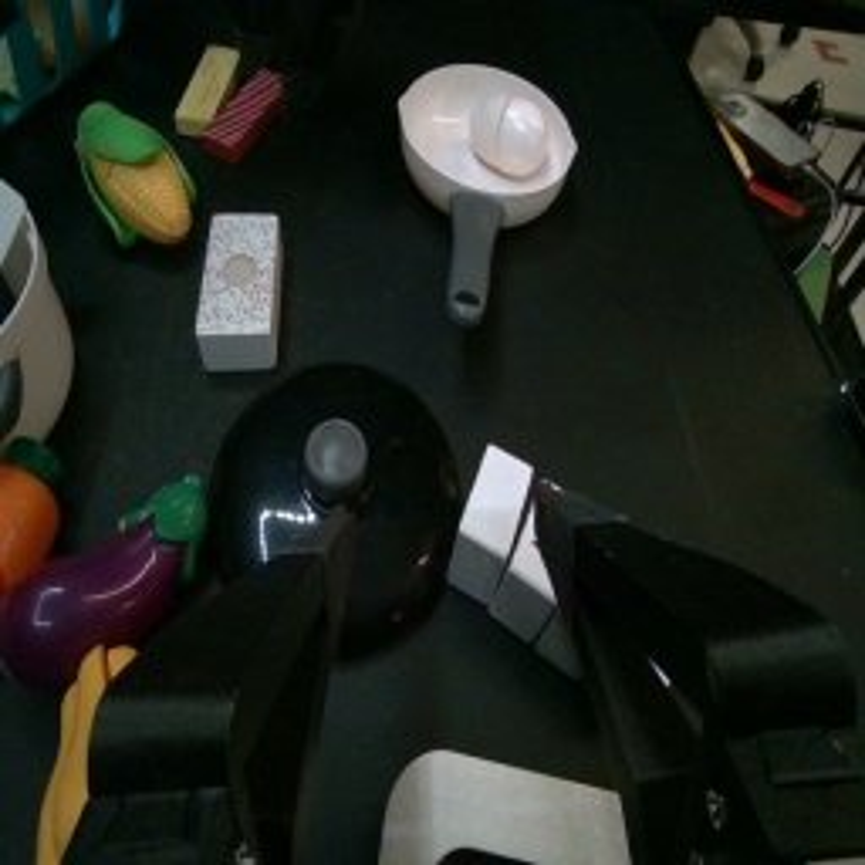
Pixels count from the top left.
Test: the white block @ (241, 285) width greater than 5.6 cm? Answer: No.
